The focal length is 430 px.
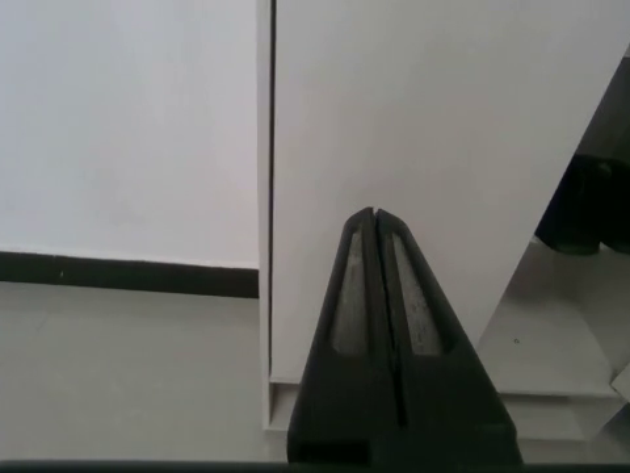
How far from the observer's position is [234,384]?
64.0cm

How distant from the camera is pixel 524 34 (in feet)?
0.844

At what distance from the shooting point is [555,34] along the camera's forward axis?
25.8 cm

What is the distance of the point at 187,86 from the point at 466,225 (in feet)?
1.255

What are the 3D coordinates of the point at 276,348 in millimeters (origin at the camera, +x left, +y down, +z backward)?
(40, 118, -450)

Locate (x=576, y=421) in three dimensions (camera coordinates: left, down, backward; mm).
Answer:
(-391, 276, -608)

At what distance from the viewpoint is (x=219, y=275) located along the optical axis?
72.2 cm

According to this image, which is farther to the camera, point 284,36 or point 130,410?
point 130,410

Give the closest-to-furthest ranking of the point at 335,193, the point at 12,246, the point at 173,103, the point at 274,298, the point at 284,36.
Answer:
1. the point at 284,36
2. the point at 335,193
3. the point at 274,298
4. the point at 173,103
5. the point at 12,246

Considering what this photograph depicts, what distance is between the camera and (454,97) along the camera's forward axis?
0.925 ft

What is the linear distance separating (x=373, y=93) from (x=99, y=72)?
0.408 meters

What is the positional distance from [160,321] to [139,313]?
39 mm

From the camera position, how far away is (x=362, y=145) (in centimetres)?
30.1

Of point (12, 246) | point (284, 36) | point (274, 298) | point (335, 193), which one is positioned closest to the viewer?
point (284, 36)

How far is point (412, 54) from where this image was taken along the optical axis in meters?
0.263

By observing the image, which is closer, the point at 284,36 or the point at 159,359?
the point at 284,36

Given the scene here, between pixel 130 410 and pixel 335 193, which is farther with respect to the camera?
pixel 130 410

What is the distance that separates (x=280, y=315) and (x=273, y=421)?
248 millimetres

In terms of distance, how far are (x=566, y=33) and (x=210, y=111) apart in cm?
41.8

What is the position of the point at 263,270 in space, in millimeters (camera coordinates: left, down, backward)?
(45, 29, -374)

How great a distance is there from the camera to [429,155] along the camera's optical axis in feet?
1.013

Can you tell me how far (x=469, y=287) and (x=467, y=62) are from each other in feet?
0.701

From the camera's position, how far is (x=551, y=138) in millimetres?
303
